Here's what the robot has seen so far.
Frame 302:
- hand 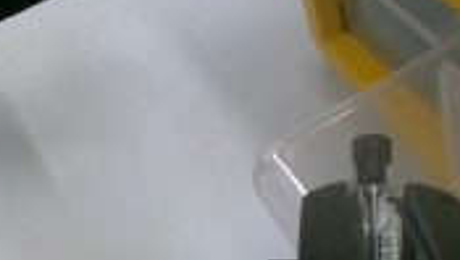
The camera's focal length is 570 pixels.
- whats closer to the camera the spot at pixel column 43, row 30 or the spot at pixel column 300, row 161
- The spot at pixel column 300, row 161
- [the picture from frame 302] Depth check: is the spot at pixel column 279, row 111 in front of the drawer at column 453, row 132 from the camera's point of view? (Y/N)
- N
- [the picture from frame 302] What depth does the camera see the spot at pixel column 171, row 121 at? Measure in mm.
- About 365 millimetres
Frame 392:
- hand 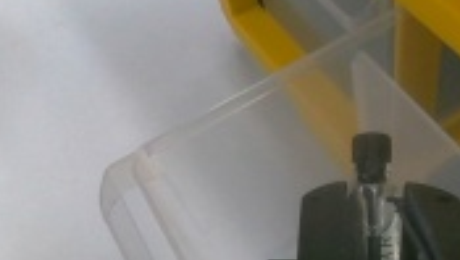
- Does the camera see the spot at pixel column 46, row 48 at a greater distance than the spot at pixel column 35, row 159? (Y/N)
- Y
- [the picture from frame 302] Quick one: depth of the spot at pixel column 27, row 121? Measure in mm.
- About 406 millimetres
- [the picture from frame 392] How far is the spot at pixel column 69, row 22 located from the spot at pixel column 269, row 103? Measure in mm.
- About 236 millimetres
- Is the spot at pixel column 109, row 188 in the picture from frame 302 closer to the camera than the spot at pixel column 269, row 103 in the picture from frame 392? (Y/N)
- N
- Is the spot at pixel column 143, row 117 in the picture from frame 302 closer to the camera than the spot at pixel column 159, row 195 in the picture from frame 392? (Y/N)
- N
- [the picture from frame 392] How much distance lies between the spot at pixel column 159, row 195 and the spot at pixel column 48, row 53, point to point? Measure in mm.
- About 226 millimetres
